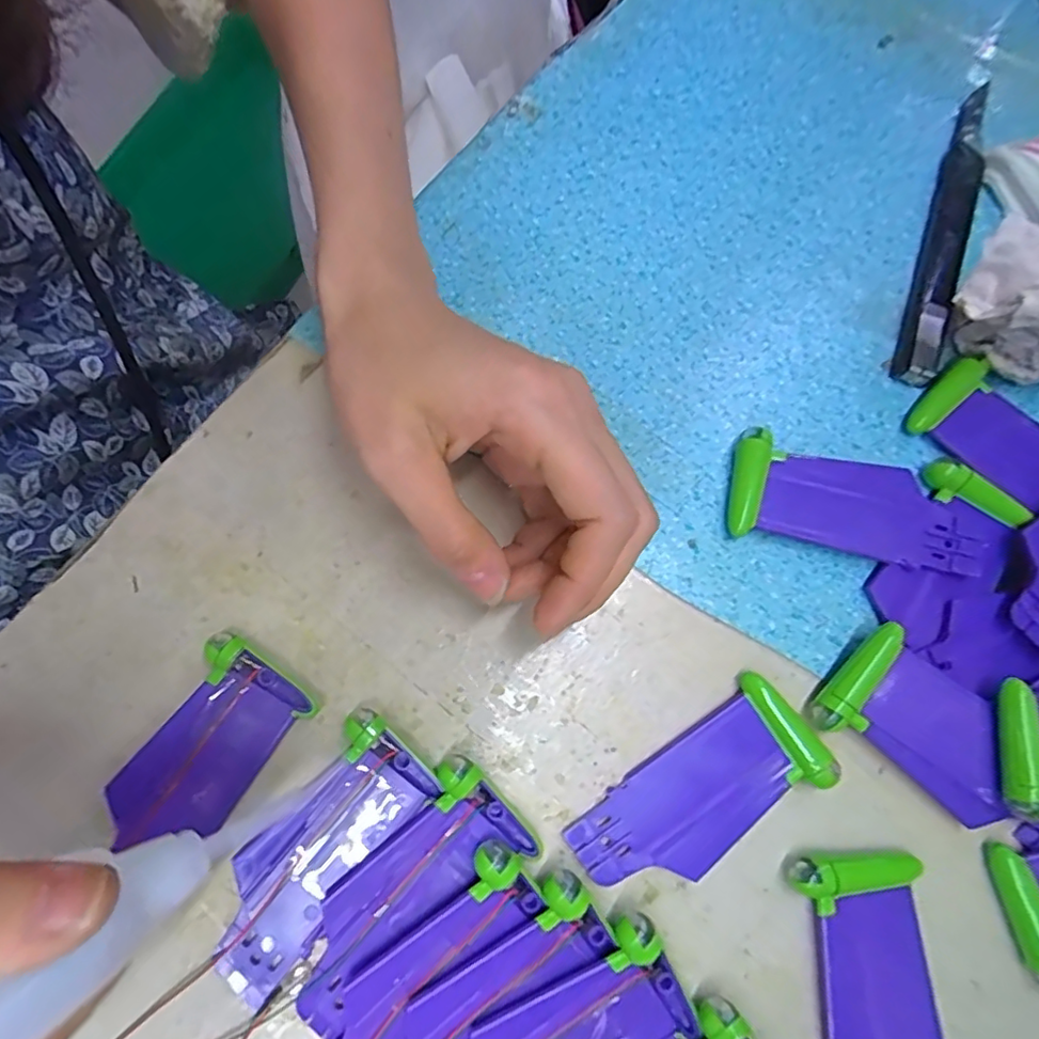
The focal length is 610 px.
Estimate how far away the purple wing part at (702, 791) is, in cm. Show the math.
Edges: (596, 884), (795, 709)
Actual span across the view ≈ 9.1 cm
Apparent span = √((795 - 596)² + (884 - 709)²) = 265 px
Depth = focal length × actual span / apparent span = 610 × 9.1 / 265 = 20.9 cm
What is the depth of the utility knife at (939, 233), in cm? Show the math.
Edges: (987, 82), (912, 387)
Actual span across the view ≈ 13.5 cm
Apparent span = √((987 - 912)² + (387 - 82)²) = 314 px
Depth = focal length × actual span / apparent span = 610 × 13.5 / 314 = 26.2 cm
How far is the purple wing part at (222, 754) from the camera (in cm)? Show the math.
Edges: (269, 660), (113, 851)
Actual span across the view ≈ 8.4 cm
Apparent span = √((269 - 113)² + (851 - 660)²) = 247 px
Depth = focal length × actual span / apparent span = 610 × 8.4 / 247 = 20.7 cm
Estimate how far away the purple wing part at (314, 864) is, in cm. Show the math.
Edges: (403, 742), (216, 972)
Actual span across the view ≈ 9.9 cm
Apparent span = √((403 - 216)² + (972 - 742)²) = 296 px
Depth = focal length × actual span / apparent span = 610 × 9.9 / 296 = 20.4 cm
